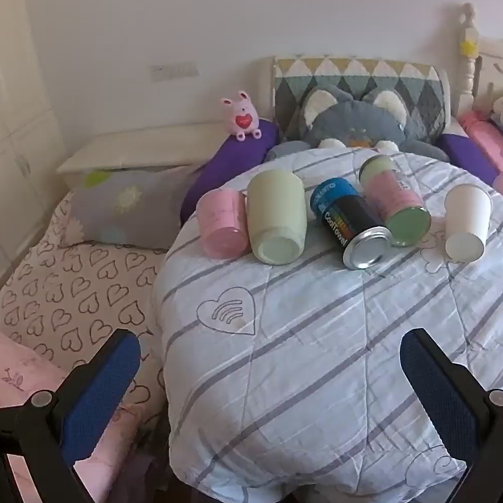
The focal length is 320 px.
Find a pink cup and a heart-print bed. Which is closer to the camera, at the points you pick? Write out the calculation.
Pink cup: pixel (220, 222), depth: about 36.4 cm
Heart-print bed: pixel (70, 293), depth: about 94.3 cm
Comparison: 36.4 < 94.3
Closer: pink cup
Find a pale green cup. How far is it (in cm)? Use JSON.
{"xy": [278, 217], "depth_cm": 35.1}
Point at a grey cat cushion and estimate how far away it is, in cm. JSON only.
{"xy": [357, 124], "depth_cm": 96.1}
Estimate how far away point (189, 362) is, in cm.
28.9
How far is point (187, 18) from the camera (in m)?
1.117
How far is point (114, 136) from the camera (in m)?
1.555
